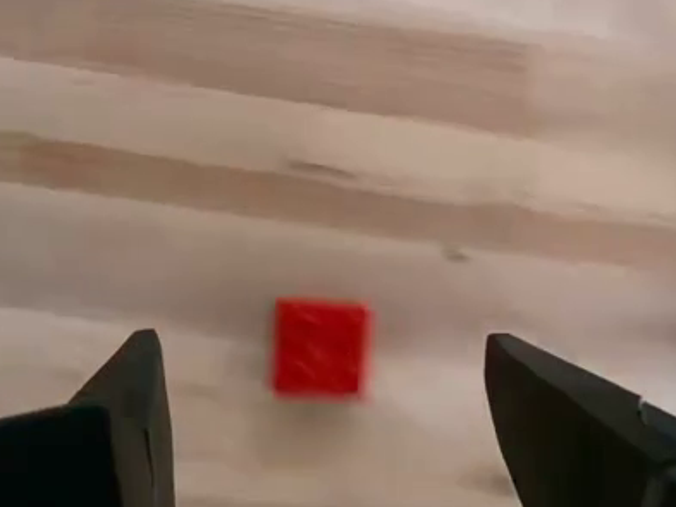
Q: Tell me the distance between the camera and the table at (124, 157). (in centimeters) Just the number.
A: 20.4
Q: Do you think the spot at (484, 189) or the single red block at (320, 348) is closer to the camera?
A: single red block at (320, 348)
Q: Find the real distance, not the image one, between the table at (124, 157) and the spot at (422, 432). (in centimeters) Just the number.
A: 15.0
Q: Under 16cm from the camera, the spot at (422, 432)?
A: no
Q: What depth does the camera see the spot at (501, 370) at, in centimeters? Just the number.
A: 10.0
